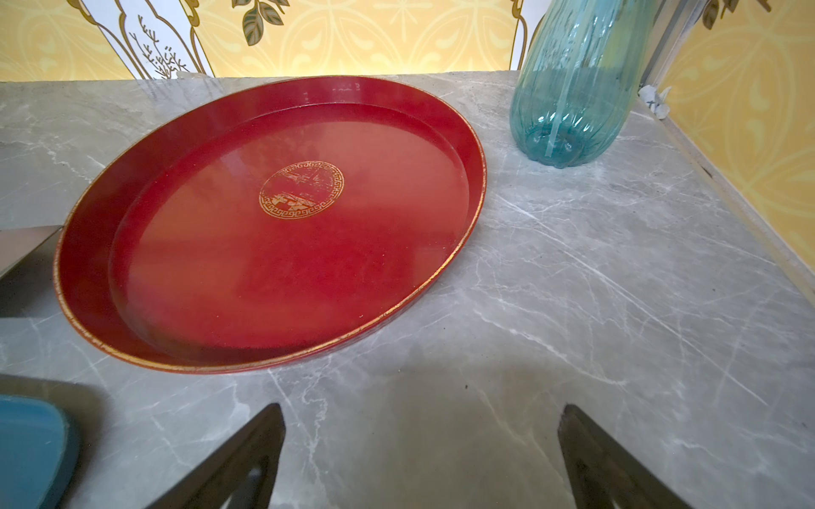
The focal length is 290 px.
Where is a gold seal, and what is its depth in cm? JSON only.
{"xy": [304, 188], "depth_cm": 25.1}
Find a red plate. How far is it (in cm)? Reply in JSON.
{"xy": [281, 216], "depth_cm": 23.0}
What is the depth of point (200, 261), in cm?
20.5
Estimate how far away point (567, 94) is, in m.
0.22
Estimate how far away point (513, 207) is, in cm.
23.3
